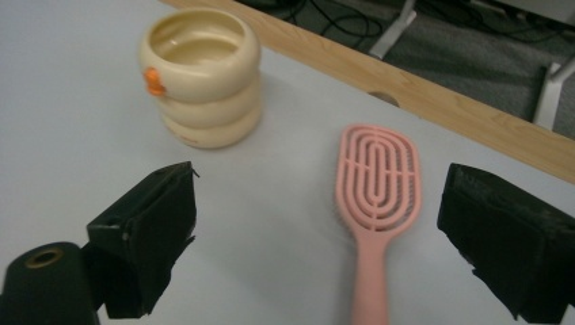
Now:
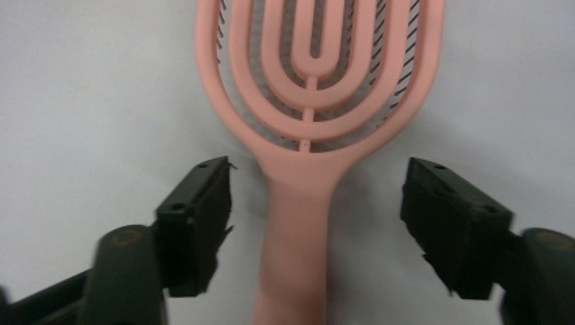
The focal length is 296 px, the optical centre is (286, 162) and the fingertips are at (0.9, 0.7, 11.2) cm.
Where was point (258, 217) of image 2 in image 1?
[347, 269]
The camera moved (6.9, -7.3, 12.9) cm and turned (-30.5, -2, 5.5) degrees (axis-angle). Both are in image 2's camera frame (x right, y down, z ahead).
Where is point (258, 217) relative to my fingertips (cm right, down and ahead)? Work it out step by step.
Match in image 1: (347, 269)
Lens distortion: small
Without the rotation = (347, 269) rotated by (30.5, 2, -5.5) degrees = (358, 100)
Parallax in y = 100 - 217 = -117 px
Pixels from centre = 100 - 162 = -62 px
Depth = (focal length * move down - pixels from centre * move ahead) / parallax = (296 * (-7.3) - (-62) * 12.9) / (-117) = (-2160.8 - (-799.8)) / (-117) = -1361 / (-117) = 11.6 cm
Right of the camera = (x - centre x) * depth / focal length = (258 - 286) * 11.6 / 296 = -1.1 cm
Down from the camera = (y - centre y) * depth / focal length = (217 - 162) * 11.6 / 296 = 2.2 cm
From the fingertips = (right, down, depth) - fingertips = (-1.1, 2.2, 11.6) - (0.9, 0.7, 11.2) = (-2.0, 1.5, 0.4) cm
Between the fingers? maybe
